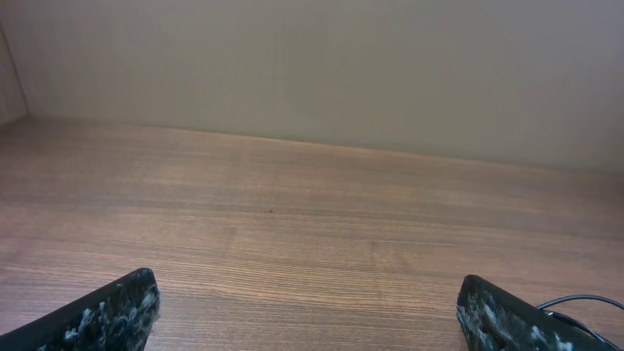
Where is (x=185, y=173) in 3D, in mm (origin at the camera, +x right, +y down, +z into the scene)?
(-193, -5, 479)

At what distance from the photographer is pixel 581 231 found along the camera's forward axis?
459mm

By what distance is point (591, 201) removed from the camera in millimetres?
545

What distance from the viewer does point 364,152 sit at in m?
0.619

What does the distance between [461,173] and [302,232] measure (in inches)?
14.19

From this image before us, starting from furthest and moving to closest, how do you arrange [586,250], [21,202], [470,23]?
[470,23] > [586,250] > [21,202]

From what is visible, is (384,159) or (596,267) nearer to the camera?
(596,267)

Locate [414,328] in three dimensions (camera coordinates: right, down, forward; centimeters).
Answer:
(9.3, 13.9, 28.7)

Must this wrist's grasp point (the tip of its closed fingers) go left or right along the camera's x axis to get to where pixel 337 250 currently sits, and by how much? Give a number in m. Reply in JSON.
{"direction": "right", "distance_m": 0.030}

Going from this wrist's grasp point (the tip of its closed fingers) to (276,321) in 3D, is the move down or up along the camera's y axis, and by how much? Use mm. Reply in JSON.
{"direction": "down", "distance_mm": 94}

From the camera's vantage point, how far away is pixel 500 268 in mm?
370

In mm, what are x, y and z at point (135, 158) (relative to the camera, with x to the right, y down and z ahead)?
(-285, -29, 504)

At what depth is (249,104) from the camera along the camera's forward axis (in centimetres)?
60.7

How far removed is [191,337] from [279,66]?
0.458 meters

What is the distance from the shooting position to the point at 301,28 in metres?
0.540

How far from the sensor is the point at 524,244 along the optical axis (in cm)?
41.7

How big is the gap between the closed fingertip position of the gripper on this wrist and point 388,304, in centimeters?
24.2

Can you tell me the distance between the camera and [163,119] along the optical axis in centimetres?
62.1

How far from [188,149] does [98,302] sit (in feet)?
1.678

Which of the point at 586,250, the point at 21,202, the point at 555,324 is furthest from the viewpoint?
the point at 586,250

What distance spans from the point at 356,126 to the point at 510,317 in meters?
0.572

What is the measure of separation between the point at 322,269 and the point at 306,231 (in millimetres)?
64

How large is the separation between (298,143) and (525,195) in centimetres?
41.0

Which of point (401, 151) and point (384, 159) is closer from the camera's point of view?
point (384, 159)

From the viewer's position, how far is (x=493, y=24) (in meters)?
0.535

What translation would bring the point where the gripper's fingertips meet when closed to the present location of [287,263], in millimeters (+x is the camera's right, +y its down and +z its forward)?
(-27, 60, 245)

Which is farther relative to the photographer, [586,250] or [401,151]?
[401,151]
